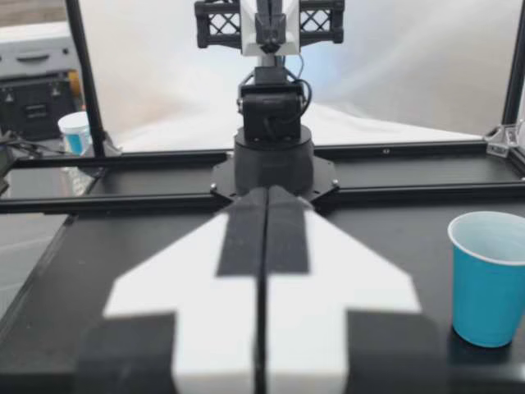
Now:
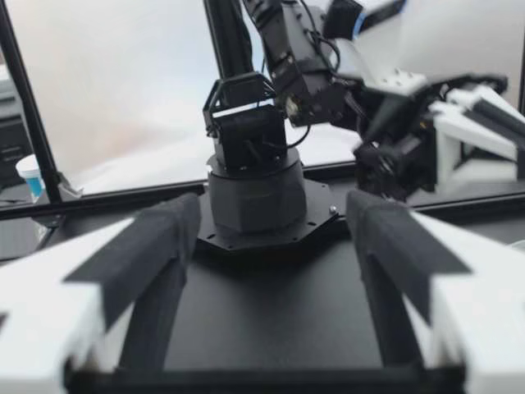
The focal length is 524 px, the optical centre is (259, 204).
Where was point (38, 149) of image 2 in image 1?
[90, 111]
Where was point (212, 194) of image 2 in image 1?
[236, 161]
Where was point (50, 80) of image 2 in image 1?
[105, 51]
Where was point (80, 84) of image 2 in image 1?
[130, 57]
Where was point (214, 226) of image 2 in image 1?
[235, 187]
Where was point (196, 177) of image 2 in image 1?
[220, 146]
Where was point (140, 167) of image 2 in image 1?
[173, 133]
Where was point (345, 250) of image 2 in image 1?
[341, 217]
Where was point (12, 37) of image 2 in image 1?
[78, 13]
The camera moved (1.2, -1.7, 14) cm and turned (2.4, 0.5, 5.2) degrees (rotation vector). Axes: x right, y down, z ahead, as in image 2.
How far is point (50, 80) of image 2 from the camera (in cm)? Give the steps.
Same point in image 1: (105, 51)
Lens distortion: small
Without the rotation = (105, 51) rotated by (-2.4, -0.5, -5.2) degrees = (90, 89)
Shift in x = 90 - 50 = 40 px
Pixels from centre = 90 - 259 = -169 px
Depth = (focal length * move right - pixels from centre * move ahead) / shift = (524 * 1.2 - (-169) * 14) / 40 = (628.8 - (-2366)) / 40 = 2994.8 / 40 = 74.9 cm
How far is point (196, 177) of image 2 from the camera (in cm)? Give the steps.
Same point in image 1: (220, 146)
Lens distortion: small
Without the rotation = (220, 146) rotated by (-2.4, -0.5, -5.2) degrees = (211, 172)
Shift in x = 211 - 196 = 15 px
Pixels from centre = 211 - 259 = -48 px
Depth = (focal length * move right - pixels from centre * move ahead) / shift = (524 * 1.2 - (-48) * 14) / 15 = (628.8 - (-672)) / 15 = 1300.8 / 15 = 86.7 cm
